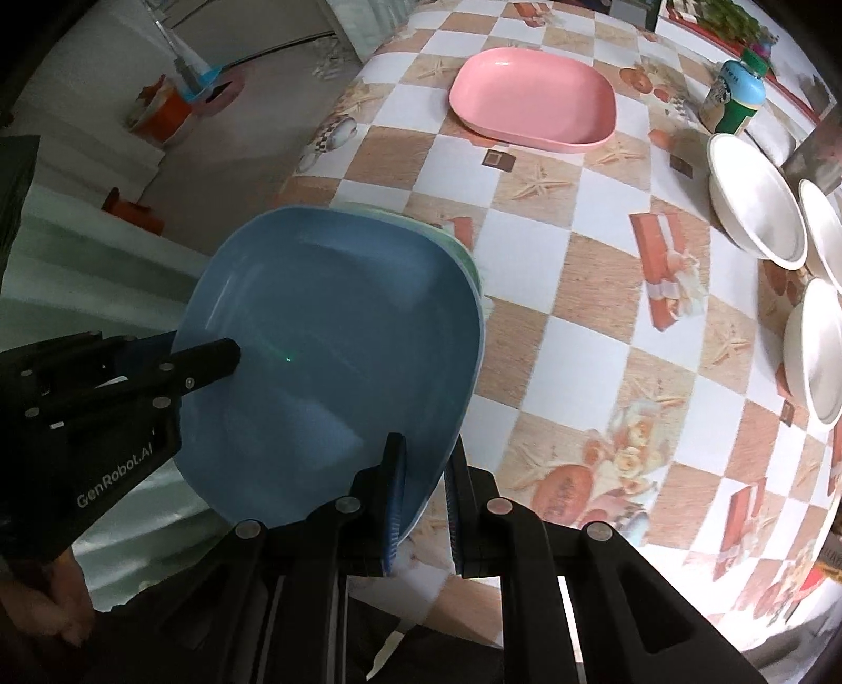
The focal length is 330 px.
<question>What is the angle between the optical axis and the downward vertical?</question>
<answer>14°.</answer>
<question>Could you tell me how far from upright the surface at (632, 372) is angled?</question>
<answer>90°.</answer>
